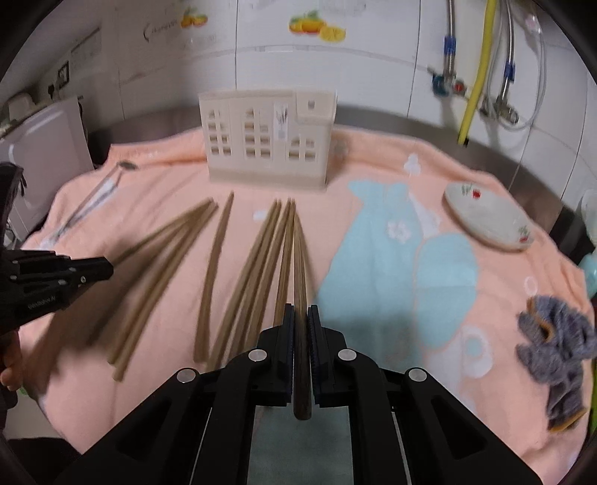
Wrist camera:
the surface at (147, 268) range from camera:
20.3 cm.
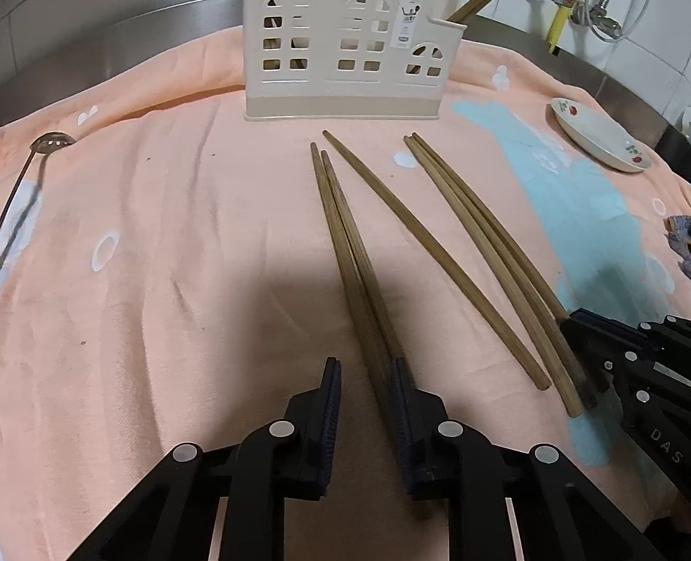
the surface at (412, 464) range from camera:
6.7 cm.
